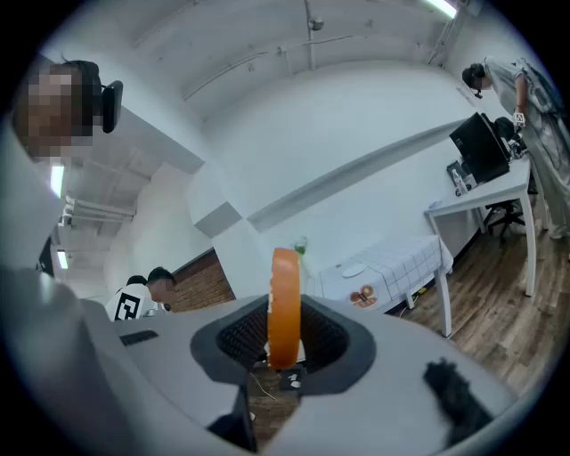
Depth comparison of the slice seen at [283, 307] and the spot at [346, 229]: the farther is the spot at [346, 229].
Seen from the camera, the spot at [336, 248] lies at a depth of 943 mm.
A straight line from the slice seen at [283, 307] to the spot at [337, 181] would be 1043 mm long.
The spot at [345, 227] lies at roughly 936 mm from the camera.
